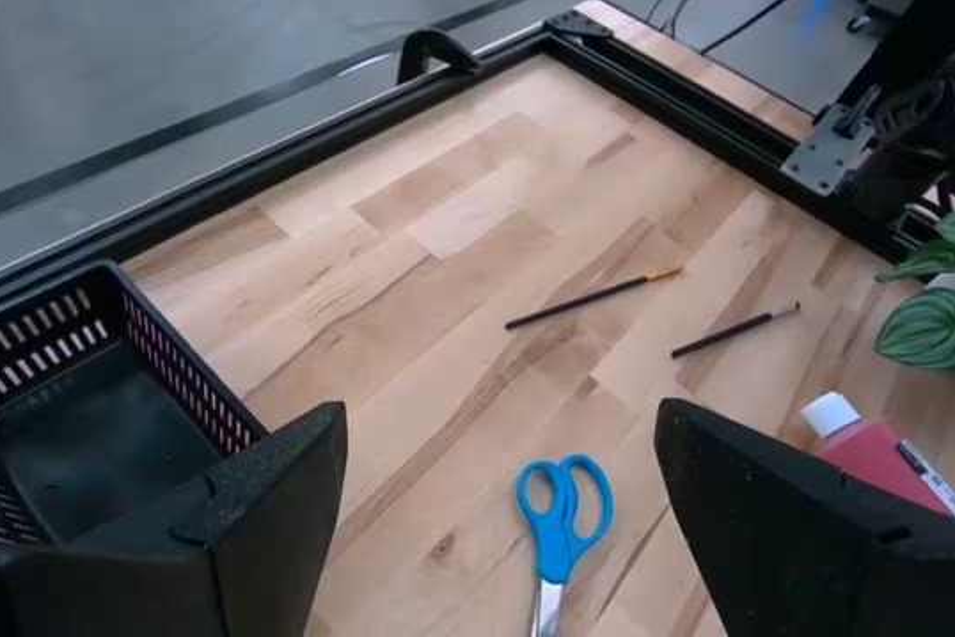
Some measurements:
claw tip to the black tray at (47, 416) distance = 301 millimeters.
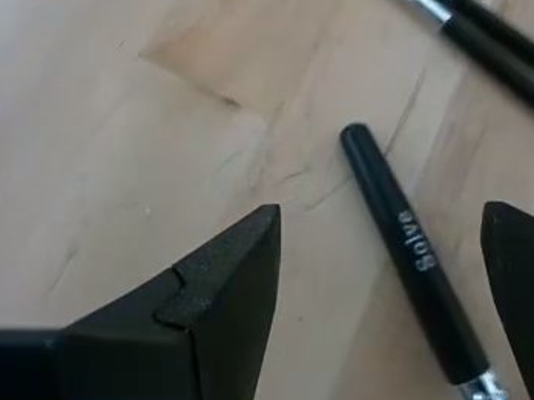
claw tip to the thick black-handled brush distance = 27 millimeters.
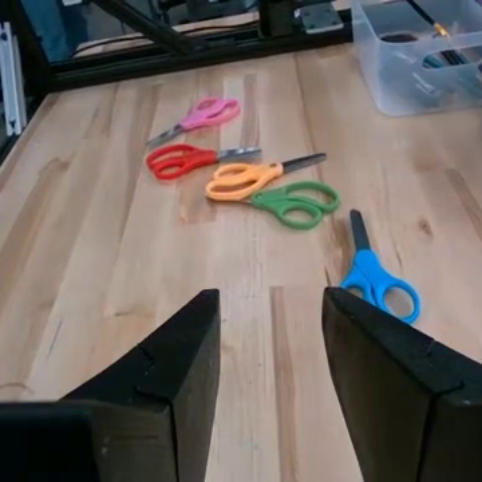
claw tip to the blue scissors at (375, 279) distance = 224 millimeters.
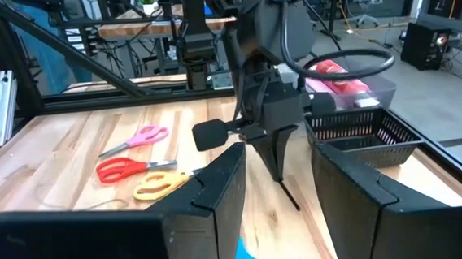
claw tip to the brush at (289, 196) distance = 276 millimeters.
